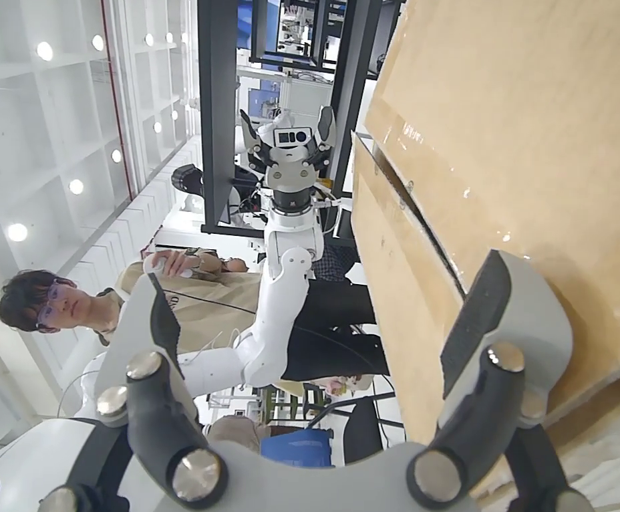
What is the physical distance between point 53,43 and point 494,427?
222.08 inches

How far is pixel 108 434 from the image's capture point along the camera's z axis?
0.07 meters

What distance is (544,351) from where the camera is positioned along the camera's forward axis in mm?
72

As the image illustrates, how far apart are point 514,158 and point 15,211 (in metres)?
5.10

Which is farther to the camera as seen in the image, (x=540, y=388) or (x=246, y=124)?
(x=246, y=124)

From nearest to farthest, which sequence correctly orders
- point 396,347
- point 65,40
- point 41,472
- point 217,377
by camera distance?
point 396,347 < point 41,472 < point 217,377 < point 65,40

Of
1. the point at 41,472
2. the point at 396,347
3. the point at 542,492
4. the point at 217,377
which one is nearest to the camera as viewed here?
the point at 542,492

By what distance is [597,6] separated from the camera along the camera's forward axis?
81mm

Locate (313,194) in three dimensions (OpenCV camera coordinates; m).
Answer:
(0.005, -0.094, 0.517)

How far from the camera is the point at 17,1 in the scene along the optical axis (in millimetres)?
3264

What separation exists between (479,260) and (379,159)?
5.81 inches

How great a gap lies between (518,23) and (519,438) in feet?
0.48

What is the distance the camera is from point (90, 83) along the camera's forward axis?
4486mm

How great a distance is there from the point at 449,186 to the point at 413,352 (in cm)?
9.1

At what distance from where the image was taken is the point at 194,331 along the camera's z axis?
82.3cm

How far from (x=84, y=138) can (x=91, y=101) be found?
0.55 meters

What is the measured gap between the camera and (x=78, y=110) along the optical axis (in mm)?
4412

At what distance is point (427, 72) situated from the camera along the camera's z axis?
18.3cm

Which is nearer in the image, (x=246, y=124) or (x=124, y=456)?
(x=124, y=456)

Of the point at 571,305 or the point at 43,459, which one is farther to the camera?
the point at 43,459

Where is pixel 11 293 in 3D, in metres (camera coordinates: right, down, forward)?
(-0.925, 0.120, 1.033)

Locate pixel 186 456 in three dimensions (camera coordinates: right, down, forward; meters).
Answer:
(-0.023, 0.038, 0.064)

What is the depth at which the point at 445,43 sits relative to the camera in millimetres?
166
